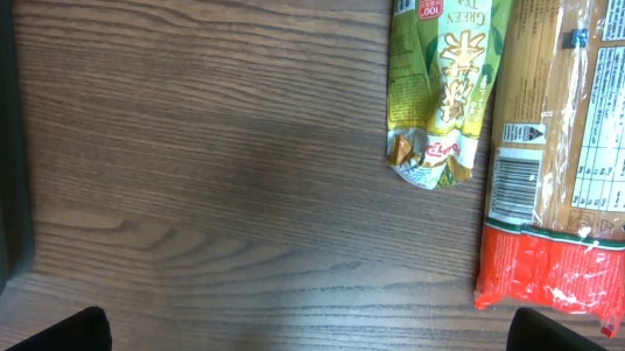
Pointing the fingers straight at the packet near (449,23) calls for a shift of 7.3 cm to the right and 6.7 cm up.
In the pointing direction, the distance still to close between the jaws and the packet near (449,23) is 13.2 cm.
